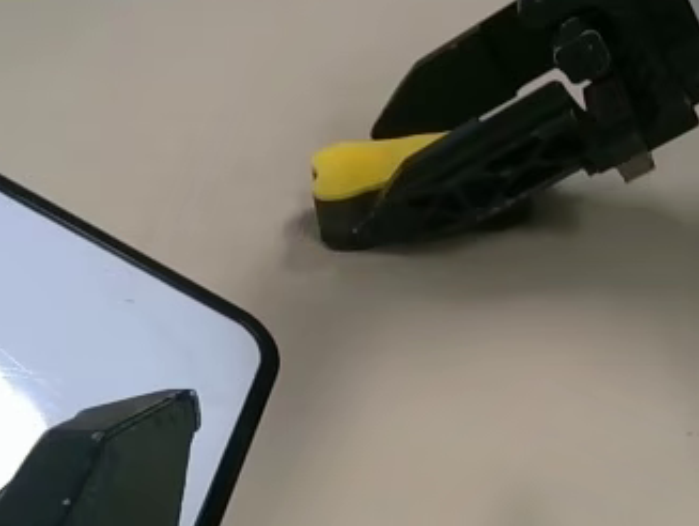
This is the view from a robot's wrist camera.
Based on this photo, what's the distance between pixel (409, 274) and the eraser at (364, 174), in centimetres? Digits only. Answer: 3.4
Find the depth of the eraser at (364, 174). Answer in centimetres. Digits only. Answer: 26.3
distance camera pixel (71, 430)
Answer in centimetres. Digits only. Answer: 7.7
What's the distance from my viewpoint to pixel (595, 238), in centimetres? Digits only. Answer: 26.3
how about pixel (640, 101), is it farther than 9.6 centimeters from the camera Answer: Yes.
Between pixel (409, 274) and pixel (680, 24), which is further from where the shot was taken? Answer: pixel (409, 274)
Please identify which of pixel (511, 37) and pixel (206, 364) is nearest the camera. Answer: pixel (206, 364)
